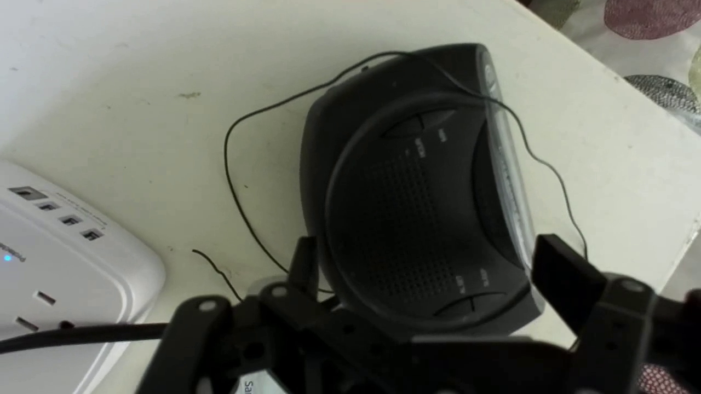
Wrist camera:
- Who's farther from the camera here, the spot at pixel (632, 45) or the spot at pixel (404, 179)?
= spot at pixel (632, 45)
- Compared to the spot at pixel (353, 271), how much farther from the lens is the spot at pixel (569, 96) (centimetres)?
= 4.6
- In terms of distance to the camera, which is greater: the spot at pixel (156, 358) or the spot at pixel (329, 114)?
= spot at pixel (329, 114)
- Please tell me the depth of the white power strip seen at (82, 274) as seen from the camera. Use centimetres.
= 15.5
- distance camera the spot at pixel (424, 63)
Use centimetres.
= 15.9
